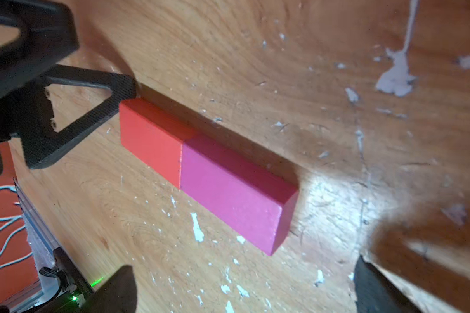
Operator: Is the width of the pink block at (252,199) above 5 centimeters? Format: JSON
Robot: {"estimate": false}
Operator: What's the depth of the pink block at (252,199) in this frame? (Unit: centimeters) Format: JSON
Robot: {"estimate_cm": 11}
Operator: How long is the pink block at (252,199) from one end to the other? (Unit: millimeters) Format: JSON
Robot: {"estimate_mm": 61}
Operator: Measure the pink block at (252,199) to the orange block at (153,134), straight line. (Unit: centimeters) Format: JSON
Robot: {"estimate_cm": 7}
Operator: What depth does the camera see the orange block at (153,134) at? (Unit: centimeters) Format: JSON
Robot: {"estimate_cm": 15}
